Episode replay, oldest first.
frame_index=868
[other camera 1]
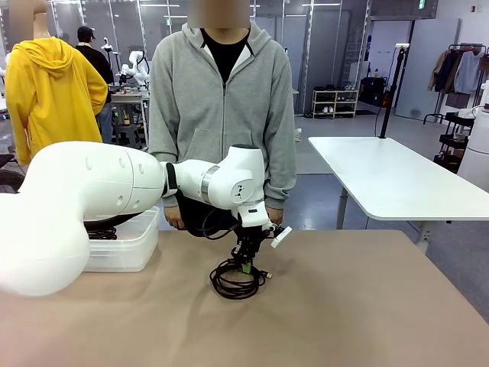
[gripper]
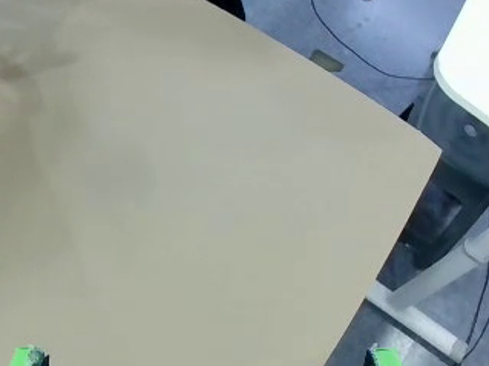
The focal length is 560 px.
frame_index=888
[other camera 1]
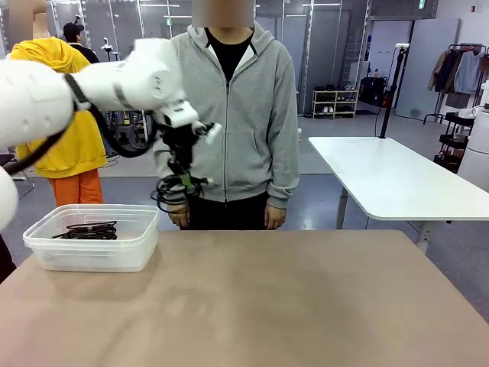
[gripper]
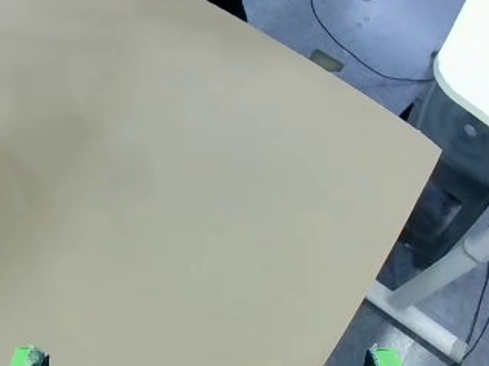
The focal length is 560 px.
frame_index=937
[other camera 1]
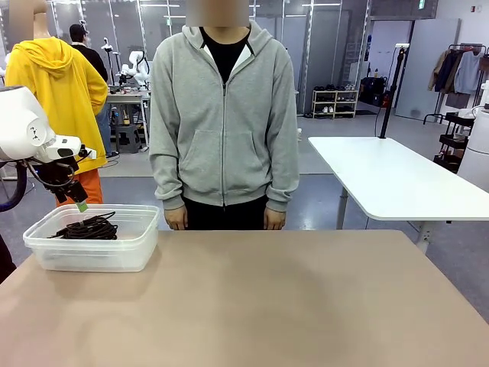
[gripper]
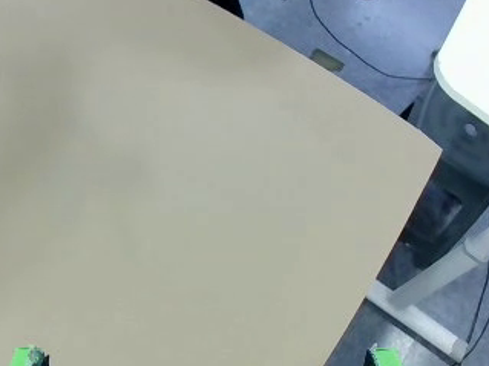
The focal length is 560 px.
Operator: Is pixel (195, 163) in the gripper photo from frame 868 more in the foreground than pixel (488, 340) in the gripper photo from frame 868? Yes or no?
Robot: yes
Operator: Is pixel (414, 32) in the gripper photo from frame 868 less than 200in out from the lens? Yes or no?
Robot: yes
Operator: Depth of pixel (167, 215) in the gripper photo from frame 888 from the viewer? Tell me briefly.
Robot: Approximately 20.8in.
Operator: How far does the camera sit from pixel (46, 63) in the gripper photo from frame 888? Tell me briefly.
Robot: Pixel (46, 63) in the gripper photo from frame 888 sits about 23.0in away.
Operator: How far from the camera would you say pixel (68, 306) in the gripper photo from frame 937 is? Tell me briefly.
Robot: The depth is 18.5in.
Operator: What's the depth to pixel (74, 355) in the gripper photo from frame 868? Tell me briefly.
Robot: Approximately 17.8in.
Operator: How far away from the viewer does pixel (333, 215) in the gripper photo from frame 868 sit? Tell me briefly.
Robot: Pixel (333, 215) in the gripper photo from frame 868 sits about 22.0in away.
